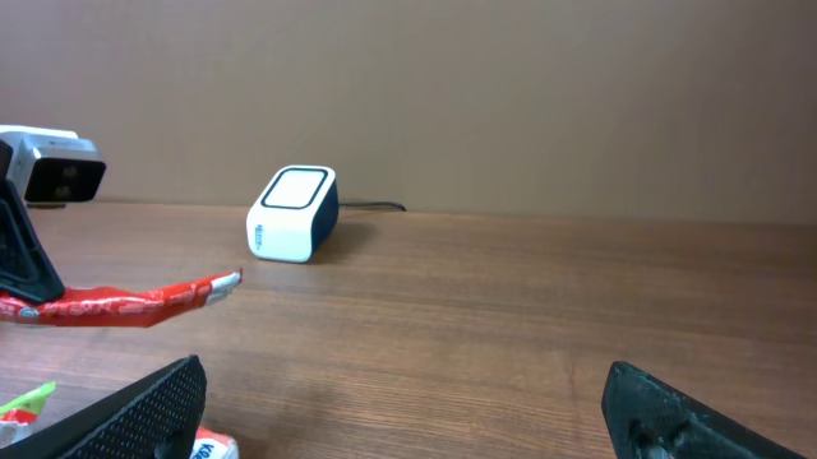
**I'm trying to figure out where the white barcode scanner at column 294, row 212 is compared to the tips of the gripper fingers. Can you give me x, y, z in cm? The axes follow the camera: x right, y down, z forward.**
(-13.3, -5.4, 40.6)

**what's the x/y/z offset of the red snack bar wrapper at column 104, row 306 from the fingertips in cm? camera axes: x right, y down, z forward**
(-15.7, 0.6, 12.0)

